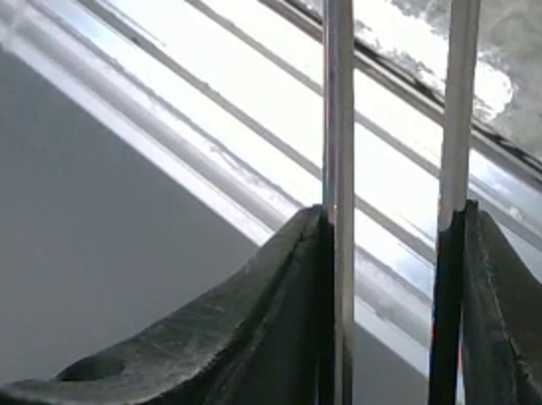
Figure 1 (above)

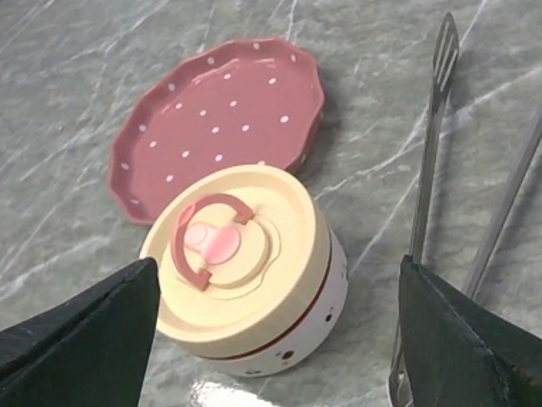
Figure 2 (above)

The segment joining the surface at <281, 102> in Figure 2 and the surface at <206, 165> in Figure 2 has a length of 3 inches.
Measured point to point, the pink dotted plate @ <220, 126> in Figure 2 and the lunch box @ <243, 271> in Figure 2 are 8 inches apart.
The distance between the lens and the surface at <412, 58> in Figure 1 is 11 inches.
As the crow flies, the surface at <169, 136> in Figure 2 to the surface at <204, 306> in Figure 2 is 9 inches.
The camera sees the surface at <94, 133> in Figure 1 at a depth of 15 inches.
